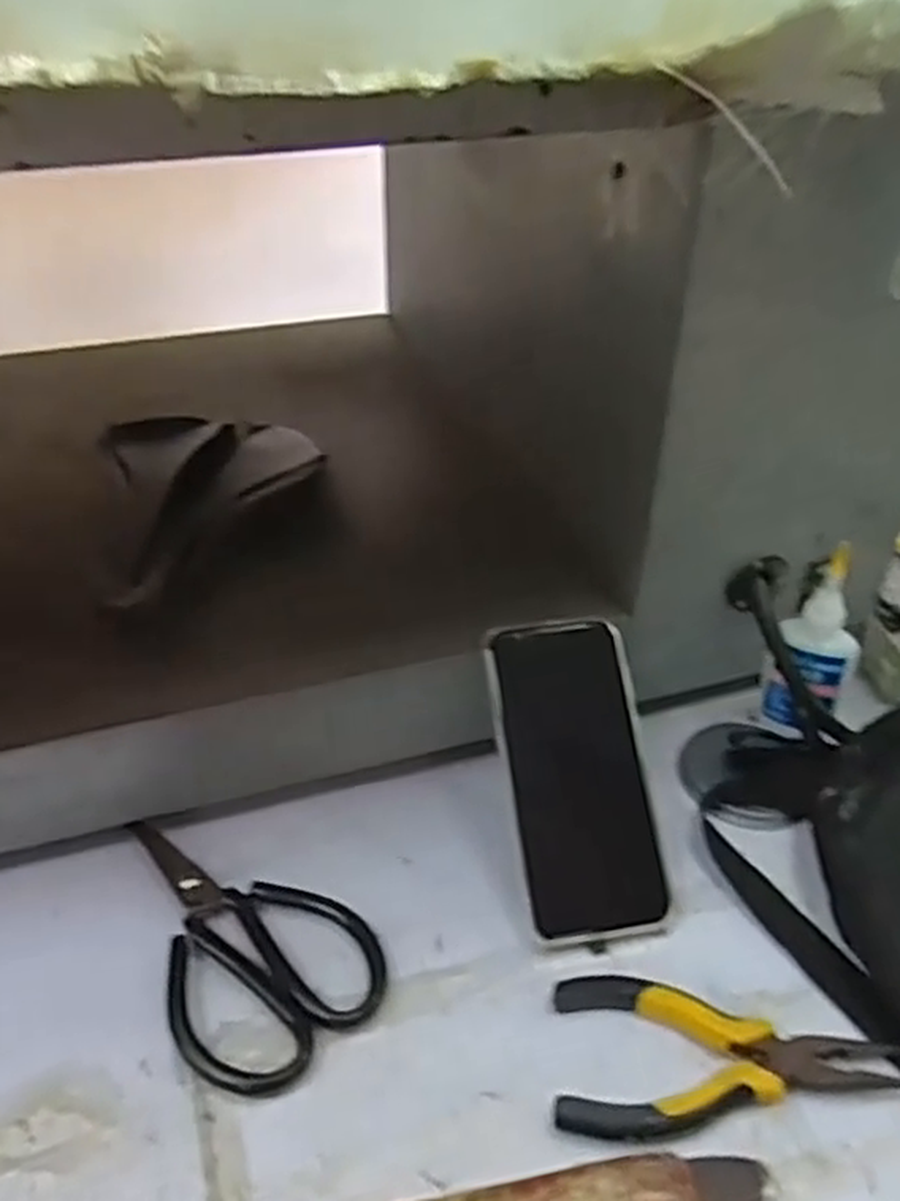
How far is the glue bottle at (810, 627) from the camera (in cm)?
56.0
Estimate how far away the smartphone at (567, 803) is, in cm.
50.1
